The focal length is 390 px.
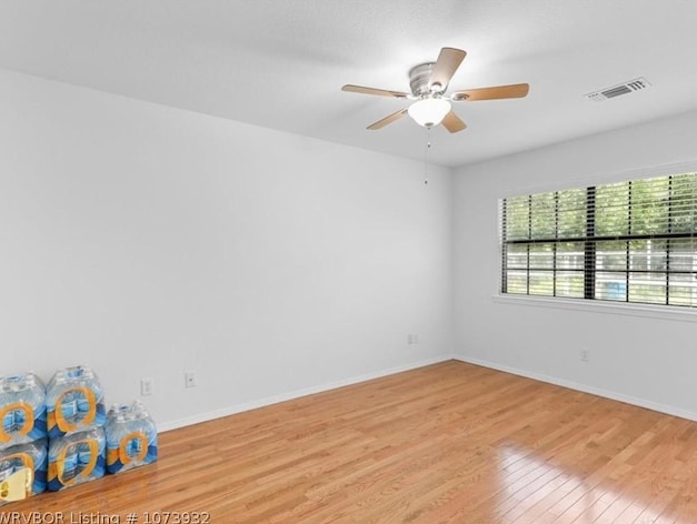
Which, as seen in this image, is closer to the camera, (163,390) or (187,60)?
(187,60)

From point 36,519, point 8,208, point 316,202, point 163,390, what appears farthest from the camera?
point 316,202

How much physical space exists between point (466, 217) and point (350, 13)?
3.52 meters

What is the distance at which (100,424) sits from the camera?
237 centimetres

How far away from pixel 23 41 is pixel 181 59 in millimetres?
814

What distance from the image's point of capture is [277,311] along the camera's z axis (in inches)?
142

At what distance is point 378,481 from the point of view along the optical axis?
2.32 meters

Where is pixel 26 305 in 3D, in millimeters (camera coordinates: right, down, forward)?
(-2076, 283, 2505)

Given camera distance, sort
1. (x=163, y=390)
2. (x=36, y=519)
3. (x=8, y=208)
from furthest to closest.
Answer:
(x=163, y=390) → (x=8, y=208) → (x=36, y=519)

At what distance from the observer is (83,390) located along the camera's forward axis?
2320 mm

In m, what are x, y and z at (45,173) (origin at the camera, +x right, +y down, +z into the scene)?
(-2.00, -0.58, 2.57)

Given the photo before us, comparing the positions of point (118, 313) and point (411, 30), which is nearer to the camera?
point (411, 30)

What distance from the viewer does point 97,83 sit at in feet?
8.64

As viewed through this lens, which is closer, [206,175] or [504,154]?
[206,175]

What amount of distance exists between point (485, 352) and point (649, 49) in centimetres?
347

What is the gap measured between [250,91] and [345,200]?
1.58 metres

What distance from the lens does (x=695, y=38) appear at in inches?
82.8

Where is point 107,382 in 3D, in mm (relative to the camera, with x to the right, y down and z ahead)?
(-1721, 861, 2775)

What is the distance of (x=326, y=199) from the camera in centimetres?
394

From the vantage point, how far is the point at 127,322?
2.86 m

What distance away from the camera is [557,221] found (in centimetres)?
419

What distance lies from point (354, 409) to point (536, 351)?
86.2 inches

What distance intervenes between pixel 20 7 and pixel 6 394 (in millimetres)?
1994
